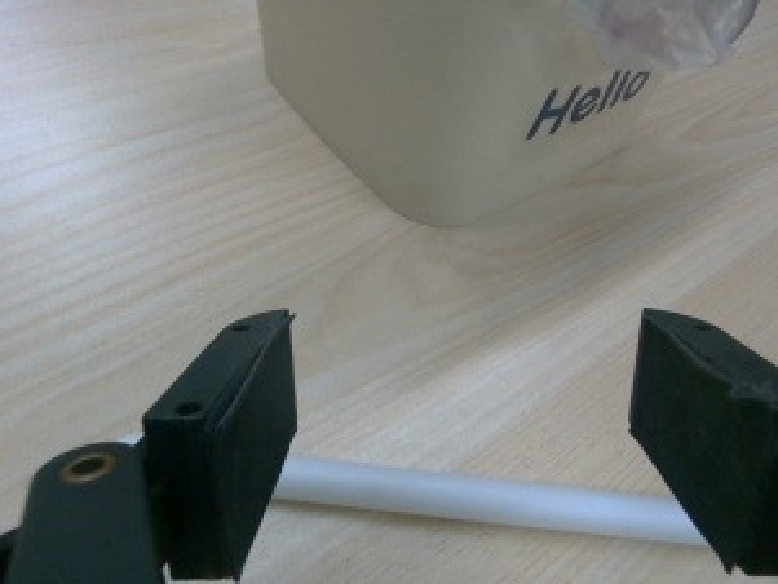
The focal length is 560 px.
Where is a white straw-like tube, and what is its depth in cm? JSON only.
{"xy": [319, 481], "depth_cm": 15.4}
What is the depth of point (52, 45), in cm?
25.3
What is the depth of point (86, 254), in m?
0.191
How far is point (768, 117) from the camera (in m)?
0.325
